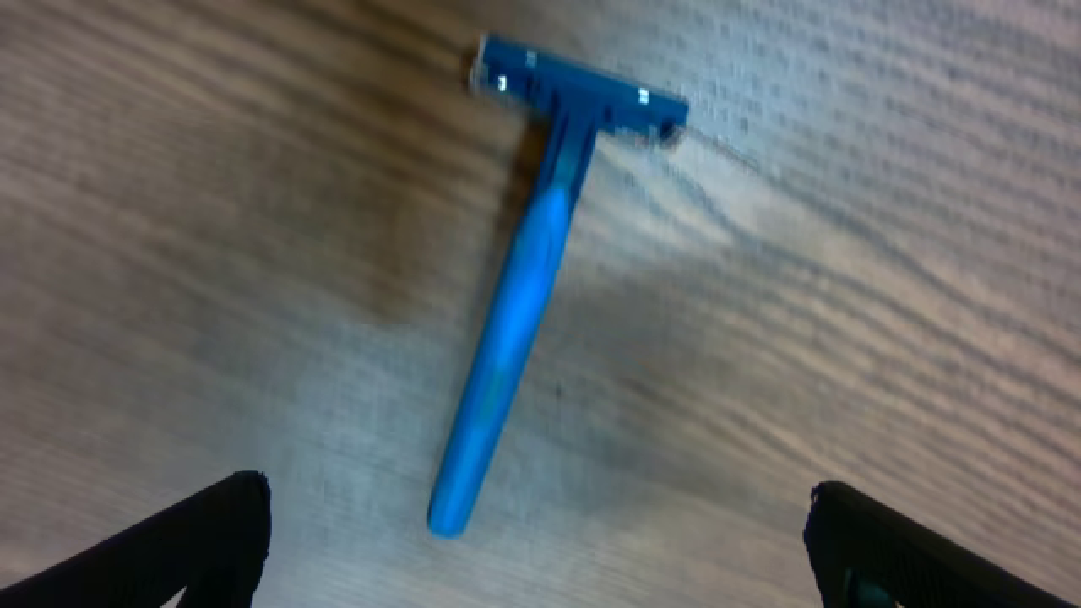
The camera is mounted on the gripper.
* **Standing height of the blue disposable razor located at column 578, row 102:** 2.1 centimetres.
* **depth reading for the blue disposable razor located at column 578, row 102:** 10.6 centimetres.
